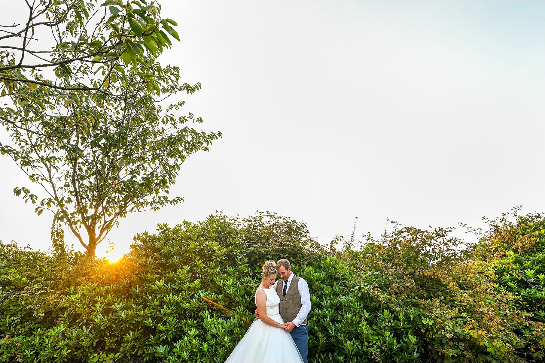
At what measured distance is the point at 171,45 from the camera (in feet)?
6.95

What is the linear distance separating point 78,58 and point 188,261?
4.04m

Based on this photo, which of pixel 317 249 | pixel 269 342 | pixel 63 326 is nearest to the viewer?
pixel 269 342

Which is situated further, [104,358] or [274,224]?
[274,224]

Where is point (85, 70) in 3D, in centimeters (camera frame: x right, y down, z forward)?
(-403, -239, 602)

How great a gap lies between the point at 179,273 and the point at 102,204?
2.61m

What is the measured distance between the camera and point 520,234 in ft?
20.3

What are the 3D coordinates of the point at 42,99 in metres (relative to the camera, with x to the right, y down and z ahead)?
(-3.22, -1.15, 3.91)

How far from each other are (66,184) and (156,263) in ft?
8.83

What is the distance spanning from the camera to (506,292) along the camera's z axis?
177 inches

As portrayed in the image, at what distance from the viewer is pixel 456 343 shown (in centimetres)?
388

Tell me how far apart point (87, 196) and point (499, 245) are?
9231 mm

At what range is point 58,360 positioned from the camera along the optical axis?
427cm

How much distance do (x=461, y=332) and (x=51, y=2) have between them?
736cm

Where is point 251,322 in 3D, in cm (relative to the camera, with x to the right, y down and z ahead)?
(-33, 224, 442)

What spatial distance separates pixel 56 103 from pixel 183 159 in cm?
255

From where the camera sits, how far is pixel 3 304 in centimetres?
538

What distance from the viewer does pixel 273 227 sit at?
20.2 ft

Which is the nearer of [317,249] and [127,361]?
[127,361]

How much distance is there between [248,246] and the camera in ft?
19.6

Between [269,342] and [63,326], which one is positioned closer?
[269,342]

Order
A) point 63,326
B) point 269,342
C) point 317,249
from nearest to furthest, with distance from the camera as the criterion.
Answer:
1. point 269,342
2. point 63,326
3. point 317,249

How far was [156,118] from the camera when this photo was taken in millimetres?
6530
